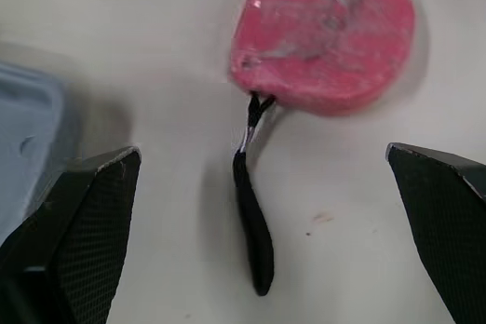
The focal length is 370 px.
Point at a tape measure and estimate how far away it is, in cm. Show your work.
Pixel: (325, 26)
Endpoints: (243, 9), (409, 54)
Size in the image = sqrt((409 - 243)**2 + (54 - 9)**2) = 172 px
Actual size ~ 6.1 cm
Depth = focal length * actual size / size in the image = 370 * 6.1 / 172 = 13.1 cm
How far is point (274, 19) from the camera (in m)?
0.134
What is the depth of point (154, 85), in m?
0.142
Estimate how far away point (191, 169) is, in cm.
13.0
